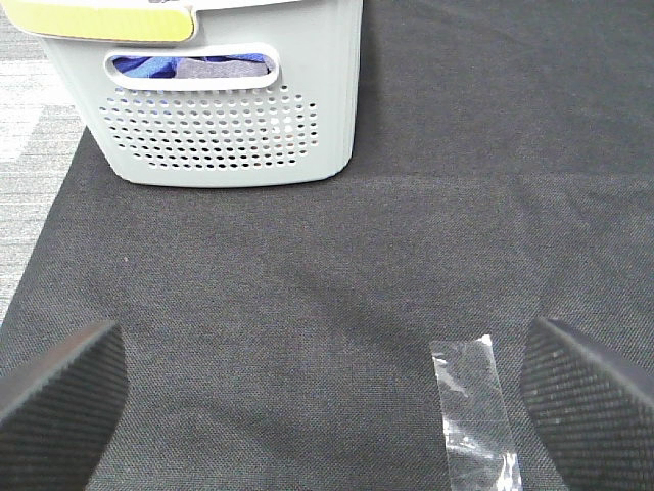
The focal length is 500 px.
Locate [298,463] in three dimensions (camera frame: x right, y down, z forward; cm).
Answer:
(-1.7, 15.5, 32.7)

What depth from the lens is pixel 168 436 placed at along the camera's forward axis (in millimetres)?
339

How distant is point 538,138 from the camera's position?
502 millimetres

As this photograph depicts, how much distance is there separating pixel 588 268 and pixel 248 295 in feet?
0.901

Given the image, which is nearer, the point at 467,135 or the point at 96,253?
the point at 96,253

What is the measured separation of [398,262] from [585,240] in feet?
0.522

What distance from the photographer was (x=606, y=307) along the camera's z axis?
39.1cm

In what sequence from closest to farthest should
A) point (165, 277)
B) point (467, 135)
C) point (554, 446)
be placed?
point (554, 446)
point (165, 277)
point (467, 135)

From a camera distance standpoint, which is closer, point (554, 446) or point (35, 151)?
point (554, 446)

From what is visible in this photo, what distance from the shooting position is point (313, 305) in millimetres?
396

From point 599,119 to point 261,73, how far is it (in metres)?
0.355

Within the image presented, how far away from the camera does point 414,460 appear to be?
32.7cm

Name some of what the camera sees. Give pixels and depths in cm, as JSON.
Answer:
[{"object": "towel", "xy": [216, 69], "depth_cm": 38.0}]

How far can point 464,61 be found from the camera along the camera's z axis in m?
0.576

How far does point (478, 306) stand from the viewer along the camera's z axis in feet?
1.288

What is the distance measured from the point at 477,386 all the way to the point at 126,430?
0.242m

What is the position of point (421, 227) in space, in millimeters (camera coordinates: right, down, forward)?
(84, 4, 439)

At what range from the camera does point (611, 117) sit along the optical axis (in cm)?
51.8
